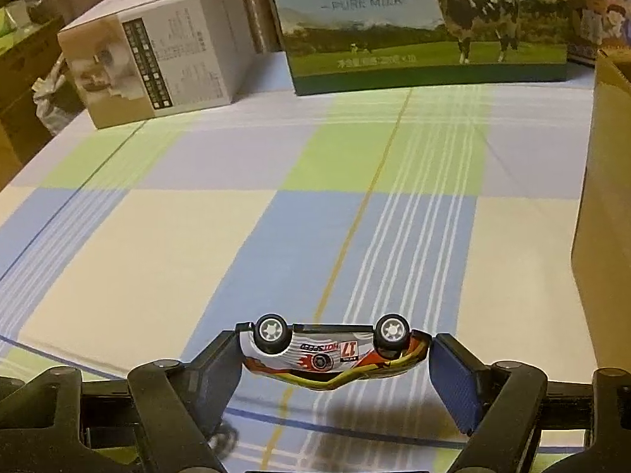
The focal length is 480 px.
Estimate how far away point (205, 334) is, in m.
0.258
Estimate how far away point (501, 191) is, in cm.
30.4
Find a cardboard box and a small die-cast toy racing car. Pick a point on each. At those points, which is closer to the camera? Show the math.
Cardboard box: pixel (164, 47), depth ≈ 43.1 cm
Small die-cast toy racing car: pixel (304, 355), depth ≈ 13.0 cm
Compare the depths: 13.0 < 43.1
Closer to the camera: small die-cast toy racing car
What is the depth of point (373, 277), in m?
0.269
